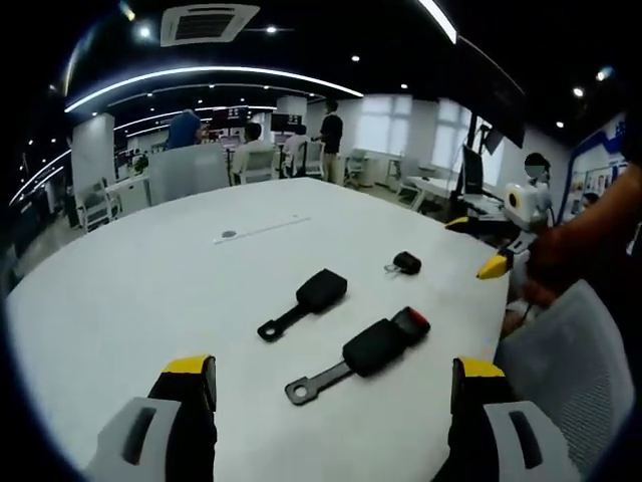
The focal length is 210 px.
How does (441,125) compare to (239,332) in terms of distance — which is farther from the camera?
(441,125)

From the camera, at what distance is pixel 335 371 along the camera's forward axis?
0.22m

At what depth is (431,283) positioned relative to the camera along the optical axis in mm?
398

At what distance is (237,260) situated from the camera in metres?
0.40

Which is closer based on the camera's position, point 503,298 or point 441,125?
point 503,298

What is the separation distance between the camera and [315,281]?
326 mm

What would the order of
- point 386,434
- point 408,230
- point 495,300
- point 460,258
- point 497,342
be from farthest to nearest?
point 408,230
point 460,258
point 495,300
point 497,342
point 386,434

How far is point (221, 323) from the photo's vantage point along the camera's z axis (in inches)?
10.46

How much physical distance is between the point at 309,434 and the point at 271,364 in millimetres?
98

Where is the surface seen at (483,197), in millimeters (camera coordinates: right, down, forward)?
(859, -332, 941)

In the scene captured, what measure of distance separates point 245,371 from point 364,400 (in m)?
0.14

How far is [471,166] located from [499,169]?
3452mm

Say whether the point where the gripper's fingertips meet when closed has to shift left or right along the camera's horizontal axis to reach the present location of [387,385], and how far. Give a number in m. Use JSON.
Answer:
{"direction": "right", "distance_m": 0.064}

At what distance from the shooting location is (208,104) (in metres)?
4.04

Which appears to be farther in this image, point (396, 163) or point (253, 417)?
point (396, 163)

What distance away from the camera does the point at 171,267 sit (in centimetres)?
35.5

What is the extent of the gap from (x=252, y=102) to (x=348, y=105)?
9.250 ft

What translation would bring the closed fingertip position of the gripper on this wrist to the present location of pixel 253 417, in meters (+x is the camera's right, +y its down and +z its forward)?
(-0.083, 0.108, 0.048)

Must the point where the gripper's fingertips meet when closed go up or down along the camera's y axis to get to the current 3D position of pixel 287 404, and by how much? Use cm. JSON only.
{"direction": "down", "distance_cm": 9.9}

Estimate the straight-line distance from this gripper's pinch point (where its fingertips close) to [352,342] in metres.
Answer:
0.14

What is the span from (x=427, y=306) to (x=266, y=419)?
302mm

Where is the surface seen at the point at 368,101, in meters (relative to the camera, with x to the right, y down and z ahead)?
(1.004, -4.052, 4.459)

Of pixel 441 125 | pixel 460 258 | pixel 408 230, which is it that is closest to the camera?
pixel 460 258

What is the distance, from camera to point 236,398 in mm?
178

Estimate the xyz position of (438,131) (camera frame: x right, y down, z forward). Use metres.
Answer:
(2.329, -2.689, 3.562)

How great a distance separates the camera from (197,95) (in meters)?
3.54

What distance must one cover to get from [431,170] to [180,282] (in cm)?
456.7
